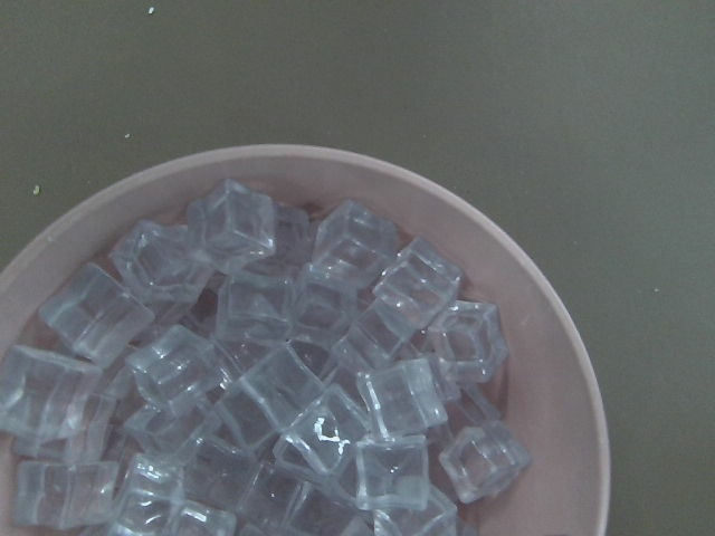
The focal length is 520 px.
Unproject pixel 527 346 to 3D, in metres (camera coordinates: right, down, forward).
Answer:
(0.061, 0.027, 0.188)

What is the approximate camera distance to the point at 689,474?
0.907 ft

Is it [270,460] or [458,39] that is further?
[458,39]

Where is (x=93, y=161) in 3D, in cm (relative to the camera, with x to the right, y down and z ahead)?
(-12.0, -5.0, 23.6)

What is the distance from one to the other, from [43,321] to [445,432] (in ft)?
0.475

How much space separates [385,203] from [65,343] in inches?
4.47

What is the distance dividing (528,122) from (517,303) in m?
0.128

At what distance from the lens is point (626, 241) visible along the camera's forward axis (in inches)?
10.80

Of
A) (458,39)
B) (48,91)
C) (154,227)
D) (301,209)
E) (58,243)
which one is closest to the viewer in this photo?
(58,243)

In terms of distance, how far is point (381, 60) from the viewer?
257 millimetres

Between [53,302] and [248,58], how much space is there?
14.6 cm

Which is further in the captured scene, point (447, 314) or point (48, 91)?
point (48, 91)

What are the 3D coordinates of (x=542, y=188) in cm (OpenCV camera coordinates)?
(9.5, -4.3, 26.8)

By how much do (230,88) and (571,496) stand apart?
22.1 cm

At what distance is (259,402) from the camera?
0.620 feet

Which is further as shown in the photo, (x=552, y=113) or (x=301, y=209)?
(x=552, y=113)

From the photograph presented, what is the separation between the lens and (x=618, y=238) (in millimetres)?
274

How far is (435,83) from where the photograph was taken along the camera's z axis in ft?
0.856

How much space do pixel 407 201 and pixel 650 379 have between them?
0.624 ft

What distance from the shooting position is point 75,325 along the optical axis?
0.539 feet

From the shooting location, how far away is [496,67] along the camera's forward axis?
0.873ft

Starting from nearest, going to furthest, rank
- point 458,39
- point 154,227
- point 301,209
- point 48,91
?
point 154,227 < point 301,209 < point 48,91 < point 458,39

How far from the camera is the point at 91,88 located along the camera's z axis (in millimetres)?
237
